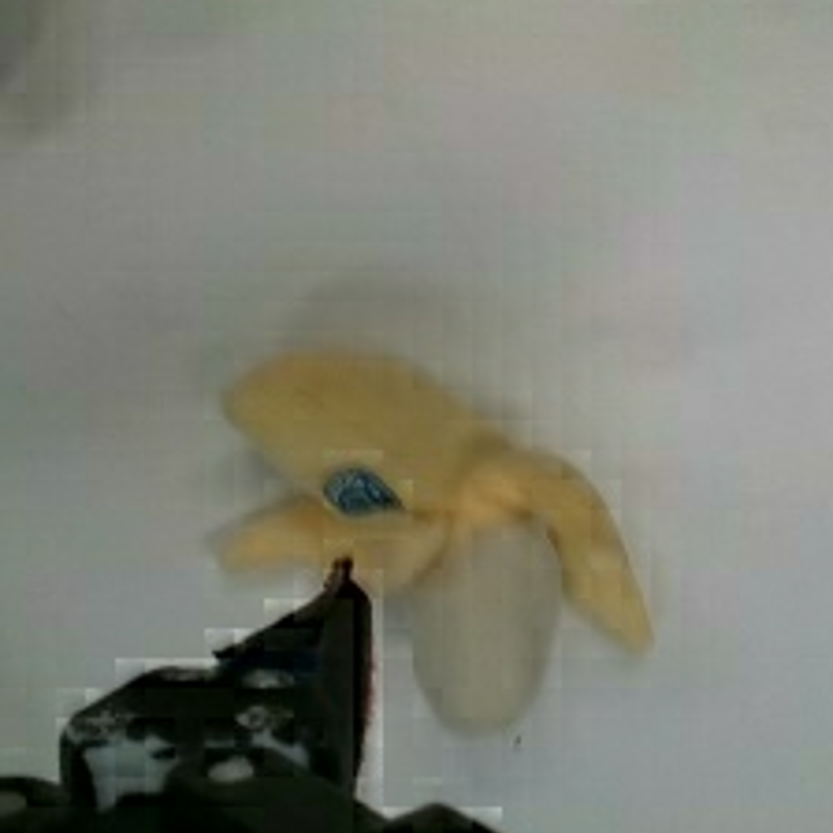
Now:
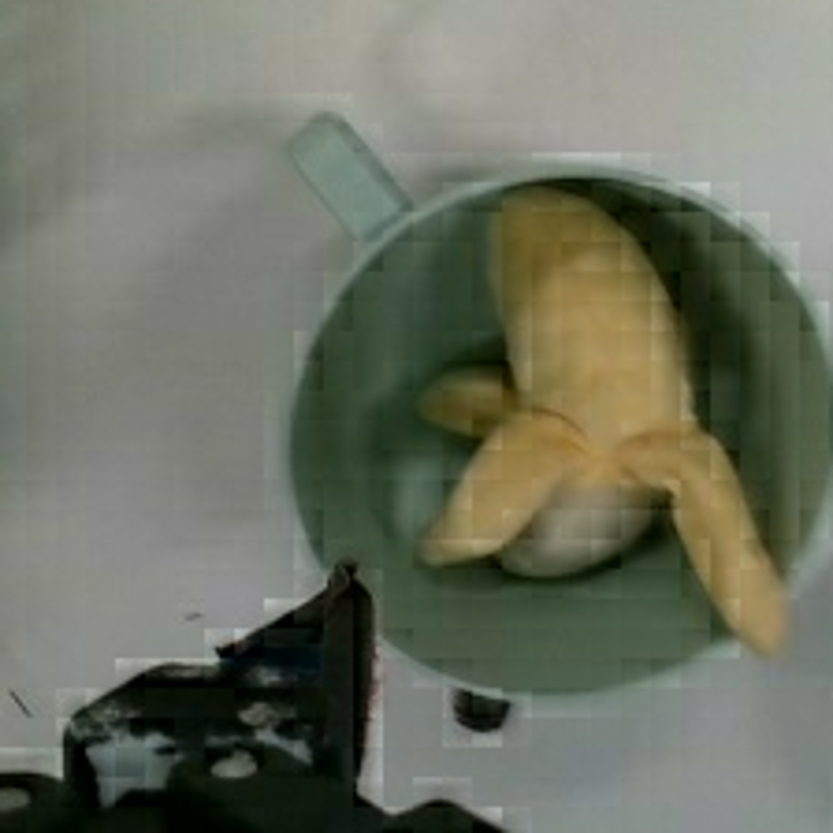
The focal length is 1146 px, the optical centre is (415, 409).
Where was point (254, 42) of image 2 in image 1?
out of view
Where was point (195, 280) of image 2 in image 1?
out of view
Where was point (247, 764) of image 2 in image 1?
on the gripper
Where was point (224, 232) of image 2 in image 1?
out of view
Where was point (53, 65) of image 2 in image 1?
out of view
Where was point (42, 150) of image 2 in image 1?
out of view
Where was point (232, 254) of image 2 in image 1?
out of view
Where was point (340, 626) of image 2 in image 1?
on the gripper
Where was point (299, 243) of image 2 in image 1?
out of view
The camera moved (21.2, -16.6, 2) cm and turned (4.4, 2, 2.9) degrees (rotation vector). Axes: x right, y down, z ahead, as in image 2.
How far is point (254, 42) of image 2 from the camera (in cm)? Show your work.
In image 1: out of view, so can't triangulate
Estimated depth ≈ 34.5 cm
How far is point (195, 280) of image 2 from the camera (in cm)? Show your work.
In image 1: out of view, so can't triangulate
Estimated depth ≈ 33.9 cm
